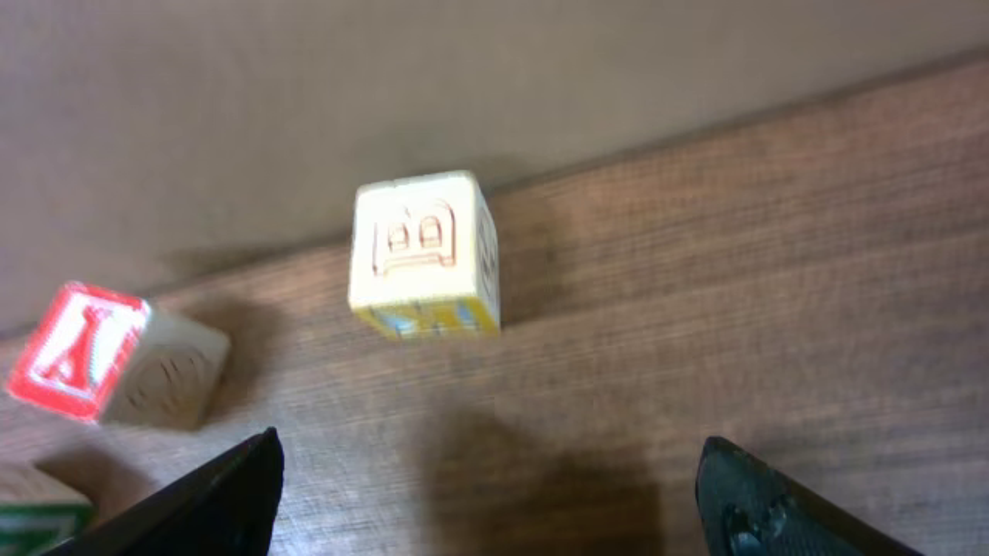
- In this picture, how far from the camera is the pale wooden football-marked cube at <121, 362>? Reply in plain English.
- Somewhere near 4.7 inches.
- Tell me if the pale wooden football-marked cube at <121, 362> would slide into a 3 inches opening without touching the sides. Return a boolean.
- true
